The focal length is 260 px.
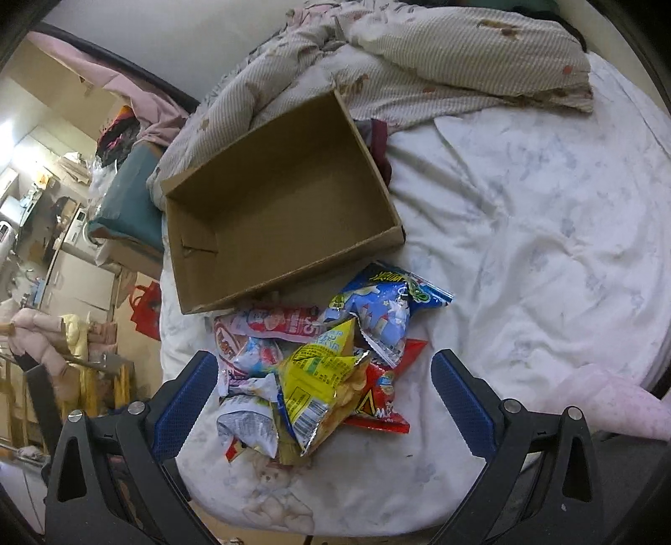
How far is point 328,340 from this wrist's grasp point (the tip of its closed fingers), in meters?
0.065

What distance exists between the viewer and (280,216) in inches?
14.20

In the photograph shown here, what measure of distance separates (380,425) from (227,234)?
35.0 cm

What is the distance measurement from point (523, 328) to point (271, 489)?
0.336 meters

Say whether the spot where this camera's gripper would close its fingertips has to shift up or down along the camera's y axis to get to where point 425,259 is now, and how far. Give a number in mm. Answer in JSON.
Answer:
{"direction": "up", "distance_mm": 58}

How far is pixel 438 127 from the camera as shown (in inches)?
12.10

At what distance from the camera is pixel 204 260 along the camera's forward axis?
0.365 meters

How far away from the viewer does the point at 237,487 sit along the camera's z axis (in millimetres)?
254

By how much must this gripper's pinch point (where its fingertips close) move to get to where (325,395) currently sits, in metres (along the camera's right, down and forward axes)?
(-0.001, 0.045, 0.038)

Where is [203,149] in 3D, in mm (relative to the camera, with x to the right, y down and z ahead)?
(-262, -279, 461)

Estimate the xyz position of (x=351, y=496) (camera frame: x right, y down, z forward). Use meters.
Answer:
(0.028, 0.229, 0.200)

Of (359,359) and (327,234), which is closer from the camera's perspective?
(359,359)

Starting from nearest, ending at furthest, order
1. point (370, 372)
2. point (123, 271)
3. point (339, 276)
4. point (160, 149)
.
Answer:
point (370, 372) < point (339, 276) < point (160, 149) < point (123, 271)

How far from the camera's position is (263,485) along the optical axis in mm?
242

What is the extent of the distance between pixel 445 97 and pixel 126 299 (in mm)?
2589

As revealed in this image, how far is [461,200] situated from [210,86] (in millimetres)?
1548

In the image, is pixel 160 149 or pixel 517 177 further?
pixel 160 149

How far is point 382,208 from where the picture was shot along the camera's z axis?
306 millimetres

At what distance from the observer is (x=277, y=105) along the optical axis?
475 mm

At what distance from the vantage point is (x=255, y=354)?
0.281m

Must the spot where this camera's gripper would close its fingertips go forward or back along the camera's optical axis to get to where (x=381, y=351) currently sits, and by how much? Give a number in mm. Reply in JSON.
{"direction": "forward", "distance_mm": 74}

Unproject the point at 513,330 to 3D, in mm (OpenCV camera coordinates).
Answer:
(179, 49, 194)

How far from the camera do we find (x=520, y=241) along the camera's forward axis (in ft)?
0.644

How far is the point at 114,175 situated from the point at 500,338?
1.171m

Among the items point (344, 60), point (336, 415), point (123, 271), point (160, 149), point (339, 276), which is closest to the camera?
point (336, 415)

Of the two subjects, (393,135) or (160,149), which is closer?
(393,135)

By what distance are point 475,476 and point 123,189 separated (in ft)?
3.038
